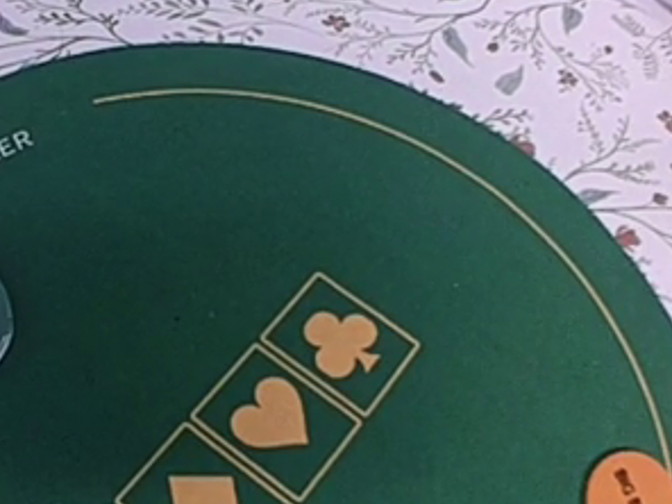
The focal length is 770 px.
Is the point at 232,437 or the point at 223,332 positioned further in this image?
the point at 223,332

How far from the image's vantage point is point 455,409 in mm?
319

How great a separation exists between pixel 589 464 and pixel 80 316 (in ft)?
0.744

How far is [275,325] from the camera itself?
323mm

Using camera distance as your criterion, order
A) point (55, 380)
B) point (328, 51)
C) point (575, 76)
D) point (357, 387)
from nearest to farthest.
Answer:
point (55, 380) < point (357, 387) < point (328, 51) < point (575, 76)

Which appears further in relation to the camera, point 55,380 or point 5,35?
point 5,35

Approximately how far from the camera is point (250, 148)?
373 millimetres

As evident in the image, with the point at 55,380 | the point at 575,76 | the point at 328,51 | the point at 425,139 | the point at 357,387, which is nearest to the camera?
the point at 55,380

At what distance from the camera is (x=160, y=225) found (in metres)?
0.340

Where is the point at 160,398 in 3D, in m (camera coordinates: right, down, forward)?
(-0.069, 0.058, 0.297)

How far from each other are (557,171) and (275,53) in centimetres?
16.4

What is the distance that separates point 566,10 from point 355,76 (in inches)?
6.94

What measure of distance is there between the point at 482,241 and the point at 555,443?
4.03 inches

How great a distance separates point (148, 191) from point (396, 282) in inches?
4.72

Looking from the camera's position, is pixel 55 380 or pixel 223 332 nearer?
pixel 55 380

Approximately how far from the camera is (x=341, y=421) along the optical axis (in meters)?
0.307

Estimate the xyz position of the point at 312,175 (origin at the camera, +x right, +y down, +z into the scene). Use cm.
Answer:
(-1.1, -3.6, 37.0)

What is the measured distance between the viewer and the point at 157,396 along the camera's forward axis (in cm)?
29.7

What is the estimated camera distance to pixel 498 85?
433 mm

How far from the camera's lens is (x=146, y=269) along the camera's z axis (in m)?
0.326

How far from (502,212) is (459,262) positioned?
4.1 centimetres

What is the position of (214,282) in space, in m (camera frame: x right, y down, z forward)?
(-0.052, 0.013, 0.329)

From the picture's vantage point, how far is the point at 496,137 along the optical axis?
0.408 metres
